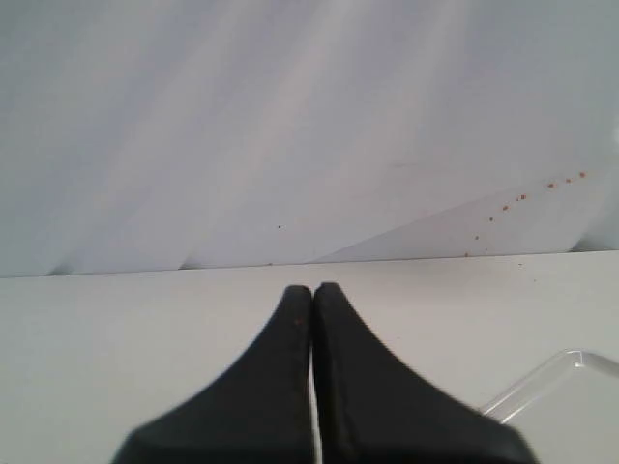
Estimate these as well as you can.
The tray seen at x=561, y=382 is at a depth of forty-five centimetres.
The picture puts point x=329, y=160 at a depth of sixty-six centimetres.
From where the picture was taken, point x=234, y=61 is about sixty-one centimetres away.
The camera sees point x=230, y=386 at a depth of seven centimetres.
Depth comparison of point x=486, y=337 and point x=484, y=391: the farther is point x=486, y=337.
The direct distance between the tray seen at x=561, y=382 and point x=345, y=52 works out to forty-four centimetres.
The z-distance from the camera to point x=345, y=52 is sixty-one centimetres.
